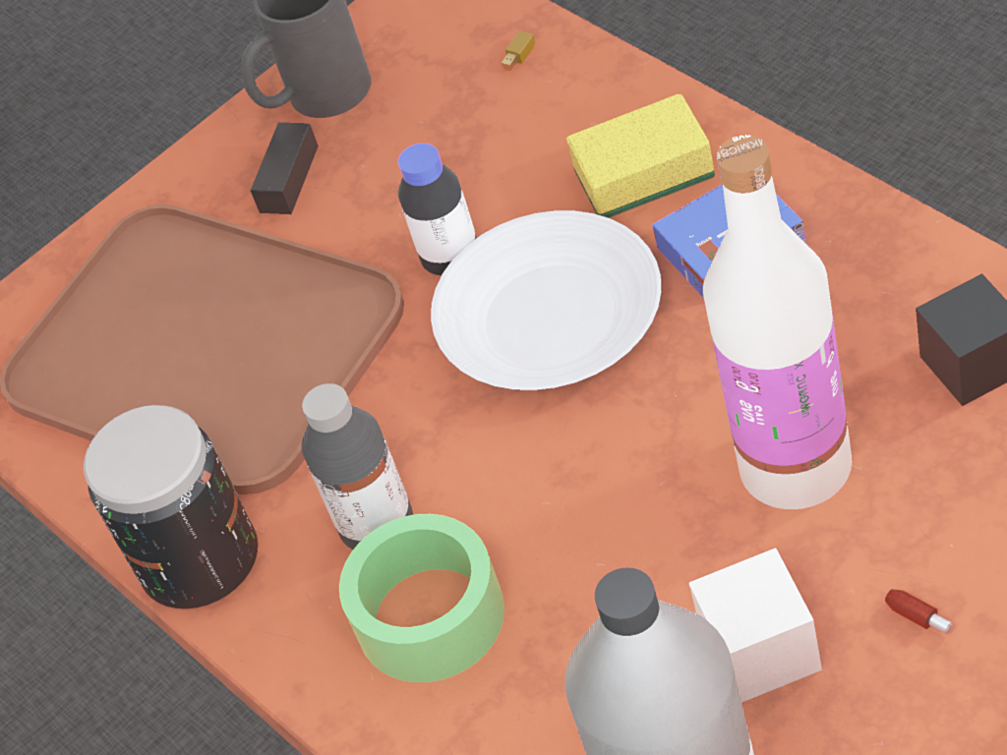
Which is the closer of the two, the bottle near (351, 465) or the spot at (204, 727)?
The bottle near (351, 465) is closest.
So how far away from us is the plug near (917, 610) in this picture? No need to be exact.
1.4 metres or so.
What's the depth to the spot at (447, 323)? No need to be exact.
1.6 metres or so.
Find out if the spot at (689, 499) is farther than 3 metres from the camera
(Y/N)
N
The spot at (954, 541) nearer to the lens than the spot at (257, 219)? (Y/N)
Y
Distance of the spot at (248, 572) from the lens? No need to be exact.
The camera is 1.5 metres from the spot at (248, 572).
What distance separates the spot at (588, 233) from the camera? No need to be exact.
The spot at (588, 233) sits about 1.7 metres away.
